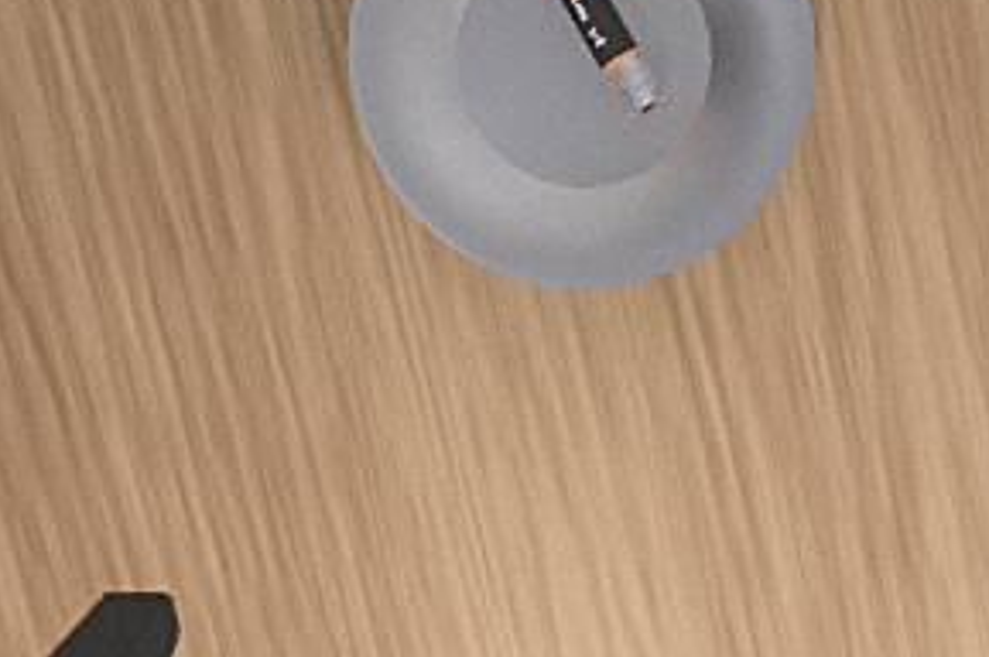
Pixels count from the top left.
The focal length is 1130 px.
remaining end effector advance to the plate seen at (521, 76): 29.4 cm
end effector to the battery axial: 28.4 cm
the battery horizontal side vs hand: left
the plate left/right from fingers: left: 4.2 cm
